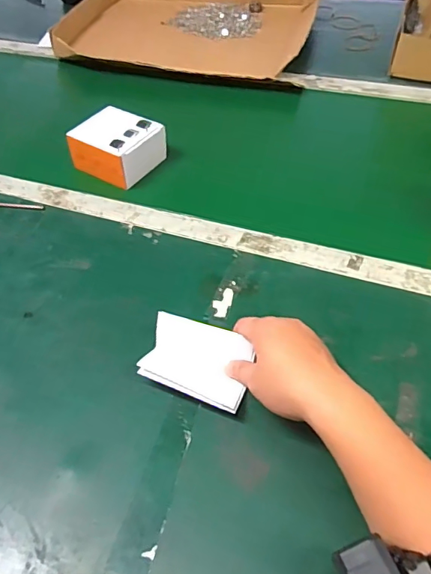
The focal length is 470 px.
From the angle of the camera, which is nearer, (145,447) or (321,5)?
(145,447)

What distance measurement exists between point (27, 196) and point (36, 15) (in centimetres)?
74.8

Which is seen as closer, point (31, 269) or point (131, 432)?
point (131, 432)

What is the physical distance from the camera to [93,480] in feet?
1.423

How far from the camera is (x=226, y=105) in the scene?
91.9cm

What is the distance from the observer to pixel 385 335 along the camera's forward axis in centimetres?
52.2

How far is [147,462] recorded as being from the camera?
0.440 m

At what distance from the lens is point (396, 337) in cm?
52.0

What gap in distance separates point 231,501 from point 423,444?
0.181 metres

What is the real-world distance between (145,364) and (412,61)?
2.401ft

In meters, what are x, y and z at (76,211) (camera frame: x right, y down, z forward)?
(-0.198, -0.108, 0.646)

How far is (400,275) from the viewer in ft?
1.863

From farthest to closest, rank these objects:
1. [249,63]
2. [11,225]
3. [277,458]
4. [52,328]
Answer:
[249,63] > [11,225] > [52,328] > [277,458]

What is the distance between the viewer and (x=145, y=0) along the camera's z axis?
3.613 feet

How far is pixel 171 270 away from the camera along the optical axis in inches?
22.77

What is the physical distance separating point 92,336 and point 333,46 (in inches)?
31.80

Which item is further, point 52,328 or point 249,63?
point 249,63

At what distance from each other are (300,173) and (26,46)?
681 millimetres

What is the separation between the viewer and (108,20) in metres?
1.030

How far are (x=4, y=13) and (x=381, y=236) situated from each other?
1.070 m

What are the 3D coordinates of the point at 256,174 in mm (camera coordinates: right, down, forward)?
(89, -248, 1012)

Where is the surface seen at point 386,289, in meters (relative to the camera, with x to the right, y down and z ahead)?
(0.196, 0.000, 0.557)

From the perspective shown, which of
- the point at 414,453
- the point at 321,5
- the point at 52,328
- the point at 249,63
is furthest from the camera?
the point at 321,5
